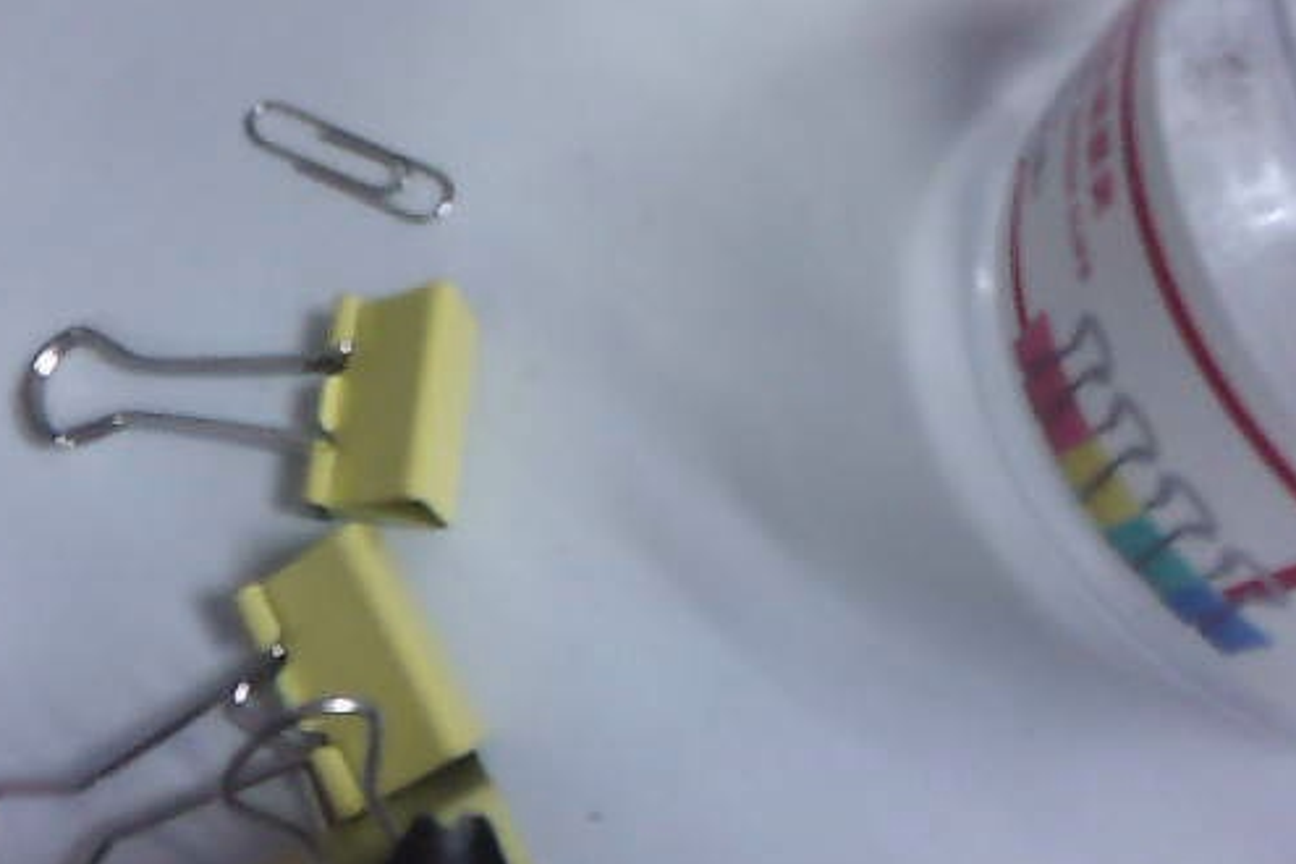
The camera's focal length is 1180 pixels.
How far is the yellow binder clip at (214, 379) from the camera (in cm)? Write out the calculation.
Real size ≈ 5.0 cm
Edge pixels: (33, 359), (467, 408)
Size in pixels = sqrt((467 - 33)^2 + (408 - 359)^2) = 437 px
Distance = focal length * real size / size in pixels = 1180 * 5.0 / 437 = 13.5 cm
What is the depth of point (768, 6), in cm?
16.4
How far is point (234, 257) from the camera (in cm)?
14.4
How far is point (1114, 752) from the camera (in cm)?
13.1
